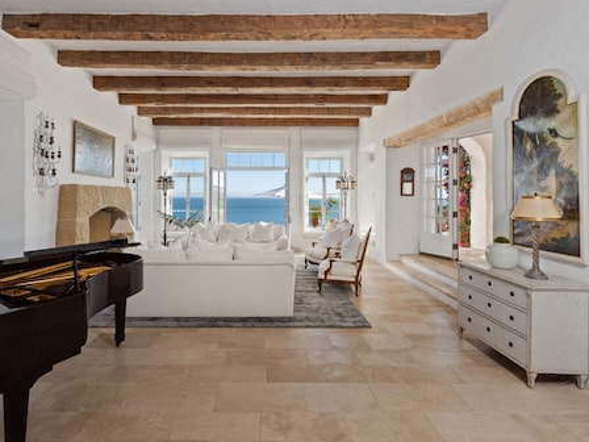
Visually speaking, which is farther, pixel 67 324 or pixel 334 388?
pixel 334 388

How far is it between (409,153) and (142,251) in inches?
229

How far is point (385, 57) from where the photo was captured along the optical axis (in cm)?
526

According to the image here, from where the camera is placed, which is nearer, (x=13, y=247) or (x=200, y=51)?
(x=13, y=247)

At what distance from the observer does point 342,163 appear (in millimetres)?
10314

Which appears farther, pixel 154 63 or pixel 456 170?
pixel 456 170

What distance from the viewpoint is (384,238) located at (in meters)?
7.77

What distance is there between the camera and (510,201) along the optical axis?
157 inches

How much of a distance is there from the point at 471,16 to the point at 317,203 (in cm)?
644

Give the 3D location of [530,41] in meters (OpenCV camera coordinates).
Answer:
(2.18, -1.69, 3.70)

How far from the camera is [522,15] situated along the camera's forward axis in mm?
3784

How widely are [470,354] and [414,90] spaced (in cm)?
435

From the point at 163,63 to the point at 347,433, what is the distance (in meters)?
4.93

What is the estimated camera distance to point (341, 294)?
5594mm

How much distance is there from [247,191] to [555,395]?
9.03m

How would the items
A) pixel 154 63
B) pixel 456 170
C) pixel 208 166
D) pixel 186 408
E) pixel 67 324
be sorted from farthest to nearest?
pixel 208 166 > pixel 456 170 > pixel 154 63 > pixel 186 408 > pixel 67 324

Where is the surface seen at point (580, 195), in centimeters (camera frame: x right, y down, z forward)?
(221, -20, 313)

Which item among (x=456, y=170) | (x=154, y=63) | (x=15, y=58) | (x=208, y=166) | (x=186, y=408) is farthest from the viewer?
(x=208, y=166)

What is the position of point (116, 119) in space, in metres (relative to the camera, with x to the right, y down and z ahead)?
(-3.49, -1.99, 6.72)

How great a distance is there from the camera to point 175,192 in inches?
382

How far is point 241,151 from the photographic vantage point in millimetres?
9605

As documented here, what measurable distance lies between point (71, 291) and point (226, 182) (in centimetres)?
752

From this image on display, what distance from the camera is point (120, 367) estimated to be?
9.81 ft
